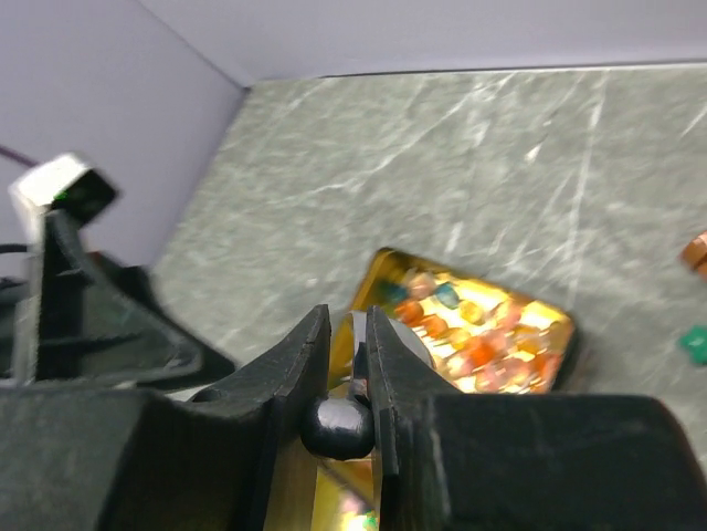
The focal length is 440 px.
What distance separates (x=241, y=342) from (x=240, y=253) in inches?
4.81

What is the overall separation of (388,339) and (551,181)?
1.006 ft

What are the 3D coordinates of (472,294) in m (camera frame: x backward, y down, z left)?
(-0.352, 0.026, -0.090)

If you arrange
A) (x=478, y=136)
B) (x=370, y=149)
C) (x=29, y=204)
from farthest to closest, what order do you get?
1. (x=370, y=149)
2. (x=478, y=136)
3. (x=29, y=204)

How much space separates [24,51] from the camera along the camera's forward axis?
0.528 metres

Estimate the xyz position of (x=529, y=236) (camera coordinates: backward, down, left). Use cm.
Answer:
(-35.6, -2.2, -13.8)

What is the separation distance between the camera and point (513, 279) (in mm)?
350

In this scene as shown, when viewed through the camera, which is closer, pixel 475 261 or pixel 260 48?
pixel 475 261

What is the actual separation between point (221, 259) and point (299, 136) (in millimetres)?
196

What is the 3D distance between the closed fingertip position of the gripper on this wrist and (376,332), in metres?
0.034

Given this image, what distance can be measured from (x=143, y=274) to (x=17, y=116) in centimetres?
37.9

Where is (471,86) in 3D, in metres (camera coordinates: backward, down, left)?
(-0.451, -0.184, -0.114)

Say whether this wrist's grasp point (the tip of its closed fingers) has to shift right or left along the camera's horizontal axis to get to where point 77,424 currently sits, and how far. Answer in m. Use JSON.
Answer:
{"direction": "left", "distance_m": 0.016}

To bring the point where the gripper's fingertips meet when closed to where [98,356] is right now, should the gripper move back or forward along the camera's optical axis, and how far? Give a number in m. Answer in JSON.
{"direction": "forward", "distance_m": 0.082}

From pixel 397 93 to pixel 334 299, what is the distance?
0.837ft

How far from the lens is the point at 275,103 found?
654 mm

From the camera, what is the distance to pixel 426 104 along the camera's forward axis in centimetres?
47.7

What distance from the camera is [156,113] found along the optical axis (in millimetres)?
654

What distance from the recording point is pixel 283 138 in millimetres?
606

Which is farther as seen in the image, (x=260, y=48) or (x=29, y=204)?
(x=260, y=48)

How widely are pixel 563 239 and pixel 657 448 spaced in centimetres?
33.9

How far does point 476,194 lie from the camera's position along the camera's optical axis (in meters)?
0.398

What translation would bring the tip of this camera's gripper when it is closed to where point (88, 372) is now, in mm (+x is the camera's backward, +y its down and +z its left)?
(-78, 39, 139)

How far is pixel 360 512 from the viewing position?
33.3 centimetres

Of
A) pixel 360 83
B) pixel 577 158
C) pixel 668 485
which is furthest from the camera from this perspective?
pixel 360 83

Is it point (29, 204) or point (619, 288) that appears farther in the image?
point (619, 288)

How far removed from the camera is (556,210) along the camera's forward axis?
351 millimetres
